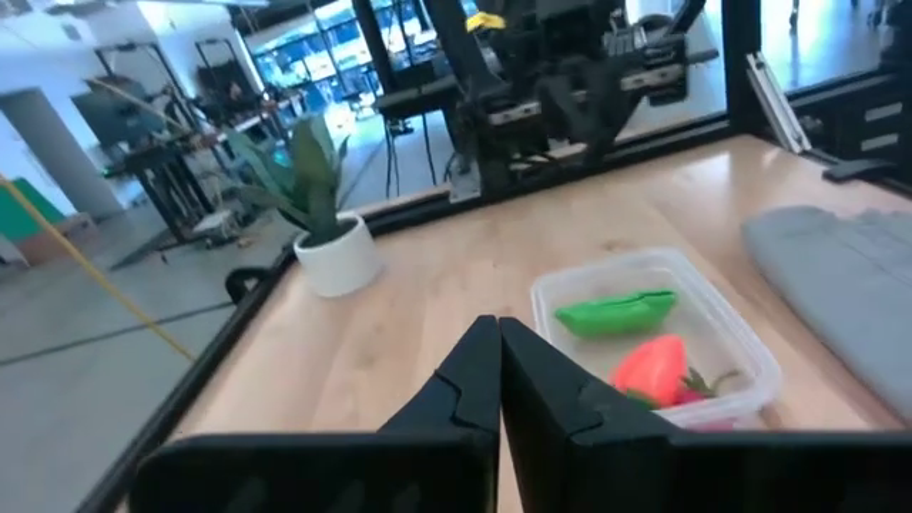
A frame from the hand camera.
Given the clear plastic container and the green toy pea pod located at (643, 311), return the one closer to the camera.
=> the clear plastic container
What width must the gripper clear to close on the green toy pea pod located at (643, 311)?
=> 2.8 centimeters
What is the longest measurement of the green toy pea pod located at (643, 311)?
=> 8.4 centimeters
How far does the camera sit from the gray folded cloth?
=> 32.8 centimeters
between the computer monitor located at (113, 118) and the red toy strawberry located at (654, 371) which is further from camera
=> the computer monitor
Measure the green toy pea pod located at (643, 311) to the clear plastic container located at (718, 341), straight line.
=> 5.9 centimeters
